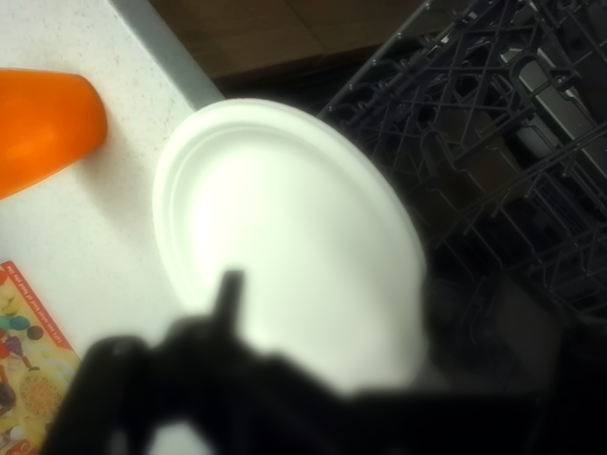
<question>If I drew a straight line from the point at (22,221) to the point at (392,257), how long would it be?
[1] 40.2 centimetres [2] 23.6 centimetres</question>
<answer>1</answer>
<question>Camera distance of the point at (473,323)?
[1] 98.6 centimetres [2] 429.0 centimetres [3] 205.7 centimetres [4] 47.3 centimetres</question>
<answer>4</answer>
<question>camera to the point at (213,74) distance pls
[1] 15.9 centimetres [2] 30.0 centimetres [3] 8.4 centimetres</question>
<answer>2</answer>
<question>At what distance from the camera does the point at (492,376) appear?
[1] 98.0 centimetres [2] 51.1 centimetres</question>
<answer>2</answer>
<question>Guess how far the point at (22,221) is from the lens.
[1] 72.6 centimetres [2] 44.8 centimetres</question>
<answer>2</answer>
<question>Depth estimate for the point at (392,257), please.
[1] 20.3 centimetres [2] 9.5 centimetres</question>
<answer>1</answer>
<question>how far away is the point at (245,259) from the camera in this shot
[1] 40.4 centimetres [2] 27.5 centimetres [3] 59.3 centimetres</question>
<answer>2</answer>
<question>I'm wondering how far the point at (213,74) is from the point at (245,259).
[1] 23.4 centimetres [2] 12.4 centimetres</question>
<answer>2</answer>
